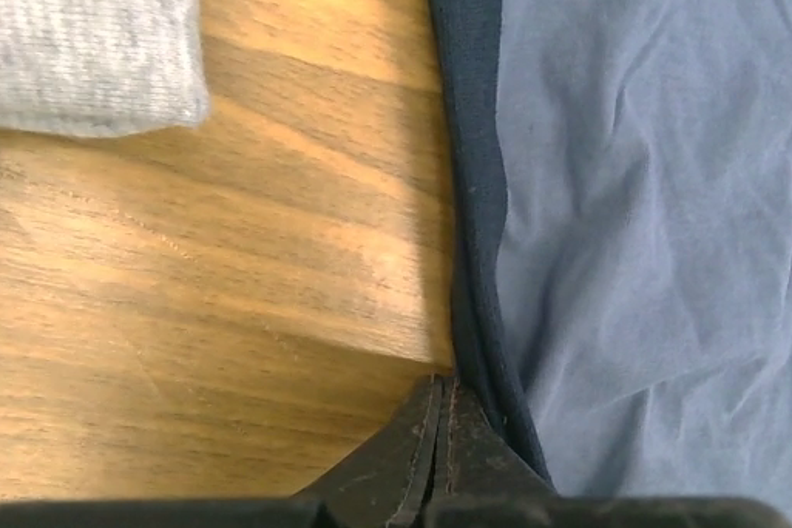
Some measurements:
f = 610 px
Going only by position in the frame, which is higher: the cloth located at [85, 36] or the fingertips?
the cloth located at [85, 36]
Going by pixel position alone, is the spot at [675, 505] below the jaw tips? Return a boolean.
true
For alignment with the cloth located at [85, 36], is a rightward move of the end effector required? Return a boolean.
false
